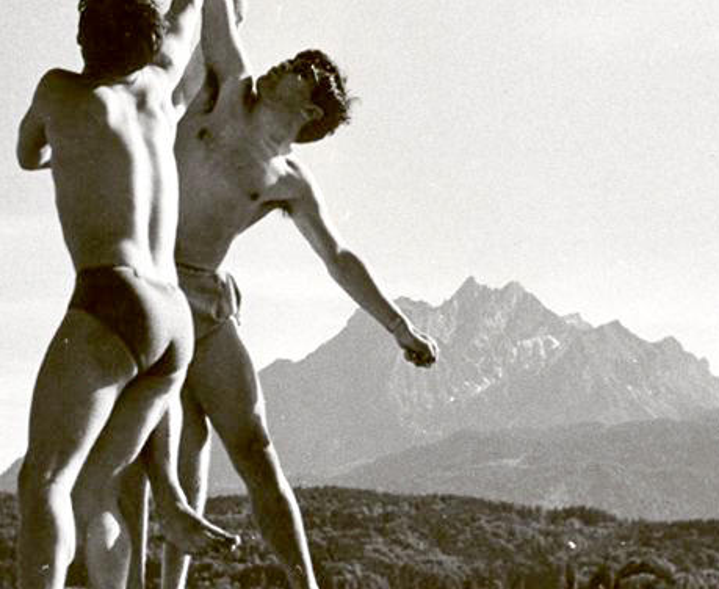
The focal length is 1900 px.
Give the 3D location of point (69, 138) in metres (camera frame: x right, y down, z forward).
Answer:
(-1.15, -0.62, 7.52)

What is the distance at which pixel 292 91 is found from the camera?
841cm

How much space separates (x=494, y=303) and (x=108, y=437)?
15615 millimetres

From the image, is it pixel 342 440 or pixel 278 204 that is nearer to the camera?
pixel 278 204

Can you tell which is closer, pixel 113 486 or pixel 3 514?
pixel 113 486

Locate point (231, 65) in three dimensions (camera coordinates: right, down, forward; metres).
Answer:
(-0.57, -1.02, 8.43)

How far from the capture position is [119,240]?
24.6 feet

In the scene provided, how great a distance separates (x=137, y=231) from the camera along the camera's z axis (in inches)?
297

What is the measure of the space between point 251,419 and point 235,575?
848 centimetres

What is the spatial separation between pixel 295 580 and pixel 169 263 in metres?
1.56

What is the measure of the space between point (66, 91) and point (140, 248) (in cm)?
70

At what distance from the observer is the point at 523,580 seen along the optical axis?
225 ft

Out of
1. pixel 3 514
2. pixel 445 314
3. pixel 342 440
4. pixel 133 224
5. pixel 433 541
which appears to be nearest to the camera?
pixel 133 224

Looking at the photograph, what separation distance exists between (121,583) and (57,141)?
1821 millimetres

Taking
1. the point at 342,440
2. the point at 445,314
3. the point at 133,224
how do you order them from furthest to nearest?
the point at 342,440 → the point at 445,314 → the point at 133,224

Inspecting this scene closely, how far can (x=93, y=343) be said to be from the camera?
290 inches

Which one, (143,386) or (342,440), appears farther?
(342,440)

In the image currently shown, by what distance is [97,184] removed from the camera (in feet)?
24.6

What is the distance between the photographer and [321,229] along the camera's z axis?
27.9ft

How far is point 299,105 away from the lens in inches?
331

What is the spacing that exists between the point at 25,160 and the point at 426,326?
391cm

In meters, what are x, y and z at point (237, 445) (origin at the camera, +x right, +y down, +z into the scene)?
(-0.54, 0.67, 8.44)

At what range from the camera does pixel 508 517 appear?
63.8 m
